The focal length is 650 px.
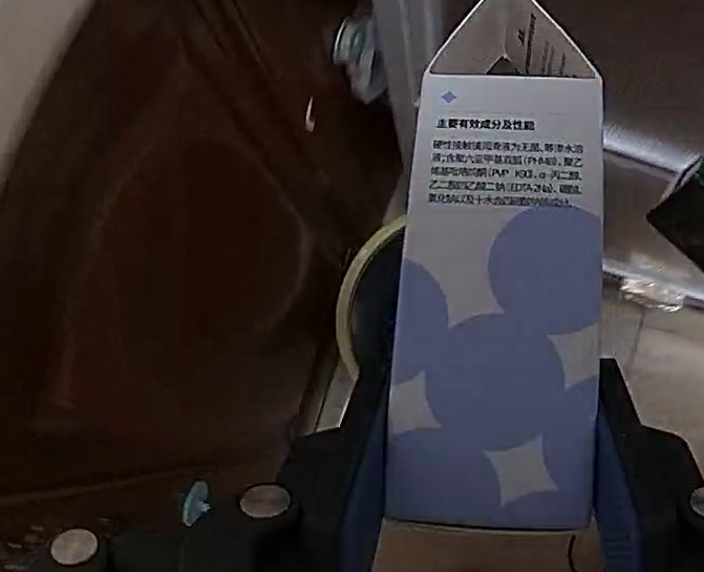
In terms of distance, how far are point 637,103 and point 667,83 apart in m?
0.033

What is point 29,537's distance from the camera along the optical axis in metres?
0.230

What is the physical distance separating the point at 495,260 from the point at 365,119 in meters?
0.467

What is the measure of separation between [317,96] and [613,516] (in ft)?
1.252

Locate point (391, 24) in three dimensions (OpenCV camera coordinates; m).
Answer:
(0.019, -0.143, 0.336)

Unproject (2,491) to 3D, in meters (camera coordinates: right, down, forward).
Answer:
(-0.132, 0.077, 0.207)

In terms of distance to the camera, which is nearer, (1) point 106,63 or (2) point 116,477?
(1) point 106,63

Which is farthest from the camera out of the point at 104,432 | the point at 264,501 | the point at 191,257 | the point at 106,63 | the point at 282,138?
the point at 282,138

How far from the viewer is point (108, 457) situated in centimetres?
28.9

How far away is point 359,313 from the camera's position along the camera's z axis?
0.624 meters

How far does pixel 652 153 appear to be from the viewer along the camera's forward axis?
0.391 metres

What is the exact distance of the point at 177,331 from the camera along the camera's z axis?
1.106 feet

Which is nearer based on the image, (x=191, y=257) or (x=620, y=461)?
(x=620, y=461)

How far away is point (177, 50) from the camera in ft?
0.812

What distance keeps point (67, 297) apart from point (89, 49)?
9.0cm

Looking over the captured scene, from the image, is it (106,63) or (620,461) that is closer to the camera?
(620,461)

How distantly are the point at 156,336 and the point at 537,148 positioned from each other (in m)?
0.253

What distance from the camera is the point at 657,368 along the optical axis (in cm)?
78.5

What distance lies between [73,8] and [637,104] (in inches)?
12.34

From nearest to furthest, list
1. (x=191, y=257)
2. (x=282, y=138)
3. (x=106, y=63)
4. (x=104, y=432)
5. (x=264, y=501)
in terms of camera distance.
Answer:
(x=264, y=501), (x=106, y=63), (x=104, y=432), (x=191, y=257), (x=282, y=138)

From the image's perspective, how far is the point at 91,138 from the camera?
0.703 feet

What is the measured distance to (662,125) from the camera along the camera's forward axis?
35.3 cm

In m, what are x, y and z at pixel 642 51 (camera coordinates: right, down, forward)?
(0.147, -0.120, 0.292)
